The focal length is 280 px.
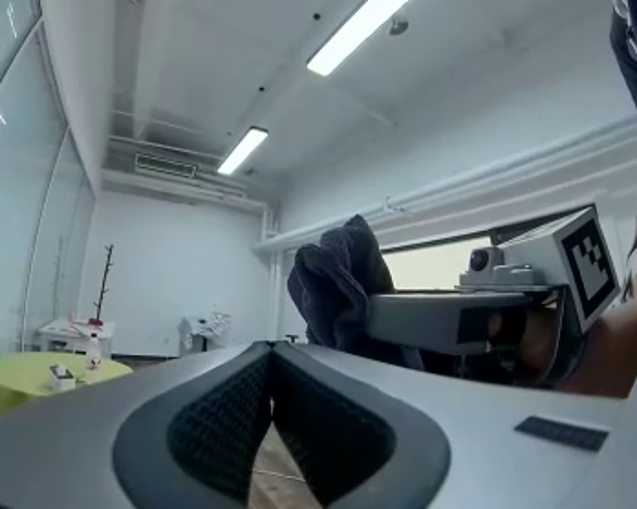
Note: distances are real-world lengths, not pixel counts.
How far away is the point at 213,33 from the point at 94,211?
2.912 meters

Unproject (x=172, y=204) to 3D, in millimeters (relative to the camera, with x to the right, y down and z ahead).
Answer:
(-2243, -742, 3851)

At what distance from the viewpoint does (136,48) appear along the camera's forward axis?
1847 millimetres

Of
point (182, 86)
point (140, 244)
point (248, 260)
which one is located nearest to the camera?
point (182, 86)

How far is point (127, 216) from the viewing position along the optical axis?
337.8 cm

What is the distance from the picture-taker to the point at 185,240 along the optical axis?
3.930 m

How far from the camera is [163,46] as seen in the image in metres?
1.887

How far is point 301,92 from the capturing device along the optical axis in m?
2.631

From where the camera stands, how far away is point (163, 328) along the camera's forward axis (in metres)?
3.612

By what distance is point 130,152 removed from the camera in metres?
3.169

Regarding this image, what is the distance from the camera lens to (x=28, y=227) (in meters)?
1.155

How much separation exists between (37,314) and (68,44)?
6.416ft

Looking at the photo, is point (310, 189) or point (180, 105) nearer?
point (180, 105)

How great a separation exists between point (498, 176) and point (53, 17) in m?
3.023

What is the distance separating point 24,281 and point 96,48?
6.201 feet

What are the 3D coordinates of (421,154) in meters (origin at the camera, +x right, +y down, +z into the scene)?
(1.085, -0.986, 2.696)

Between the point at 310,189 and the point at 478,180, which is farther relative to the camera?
the point at 310,189

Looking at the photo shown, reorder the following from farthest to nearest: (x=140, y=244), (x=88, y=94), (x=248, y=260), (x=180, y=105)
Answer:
(x=248, y=260) > (x=140, y=244) > (x=180, y=105) > (x=88, y=94)

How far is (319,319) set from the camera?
0.571ft

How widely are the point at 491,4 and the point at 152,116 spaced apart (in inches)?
150.32

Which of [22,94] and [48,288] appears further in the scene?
[48,288]

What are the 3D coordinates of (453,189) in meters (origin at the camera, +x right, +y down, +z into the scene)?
(1.133, -0.508, 2.215)

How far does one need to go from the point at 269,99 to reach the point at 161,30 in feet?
4.379
